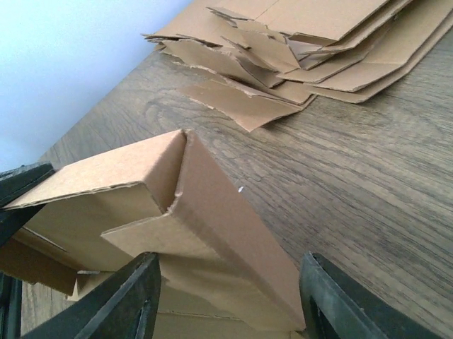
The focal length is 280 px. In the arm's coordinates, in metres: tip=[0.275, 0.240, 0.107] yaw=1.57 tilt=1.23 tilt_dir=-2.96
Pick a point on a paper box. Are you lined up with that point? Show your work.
Paper box: pixel (154, 194)
Where the gripper would land if lowered straight down: (230, 269)
Offset right in the picture ~ -0.004 m
Offset up in the picture ~ 0.008 m
Picture right, in the arm's axes = (cos(yaw), sin(yaw)) = (cos(1.57), sin(1.57)) = (0.001, 1.000)
Picture up, in the arm's axes = (-sin(yaw), cos(yaw)) = (-1.000, 0.001)
Move = offset right * picture right + offset up * picture up = -0.004 * (0.001, 1.000) + 0.008 * (-1.000, 0.001) = (-0.008, -0.004) m
Goal = tip + move = (0.275, 0.240) + (-0.008, -0.004) = (0.267, 0.236) m
Distance to move = sqrt((-0.008)**2 + (-0.004)**2) = 0.009 m
Lined up (within 0.02 m)? 0.009 < 0.02, so yes
